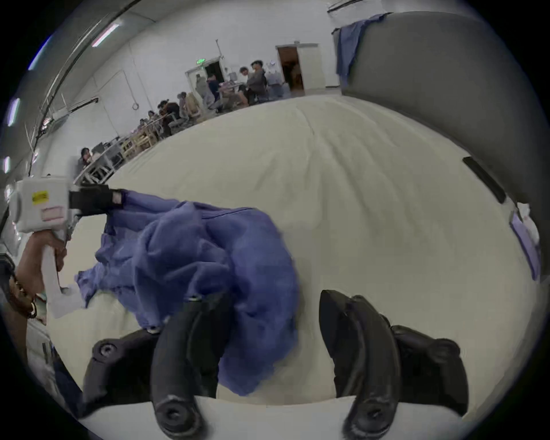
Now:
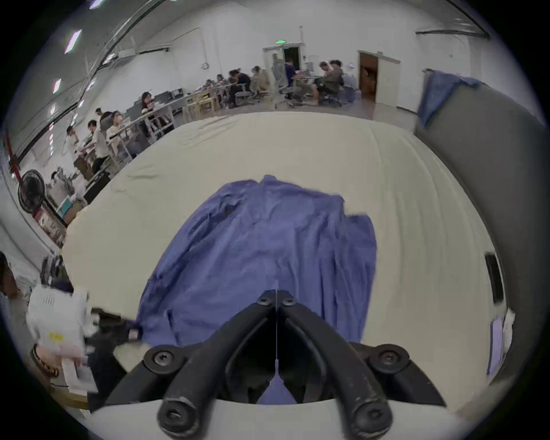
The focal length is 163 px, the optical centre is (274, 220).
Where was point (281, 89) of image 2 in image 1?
[210, 105]
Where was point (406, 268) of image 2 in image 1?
[375, 207]
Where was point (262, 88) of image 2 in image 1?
[193, 111]
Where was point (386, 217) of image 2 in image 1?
[323, 162]
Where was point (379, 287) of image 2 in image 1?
[342, 246]
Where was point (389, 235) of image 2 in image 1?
[333, 178]
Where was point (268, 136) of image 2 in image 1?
[188, 144]
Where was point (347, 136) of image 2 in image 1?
[268, 114]
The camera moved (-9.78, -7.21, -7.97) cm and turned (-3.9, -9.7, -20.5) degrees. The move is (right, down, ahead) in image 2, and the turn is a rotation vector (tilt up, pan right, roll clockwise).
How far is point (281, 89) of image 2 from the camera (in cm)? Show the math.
Same point in image 1: (210, 105)
Lens distortion: too large to triangulate
Estimated depth ~ 281.3 cm
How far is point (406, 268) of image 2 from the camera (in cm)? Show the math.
Same point in image 1: (375, 207)
Lens distortion: too large to triangulate
Estimated depth ~ 24.5 cm
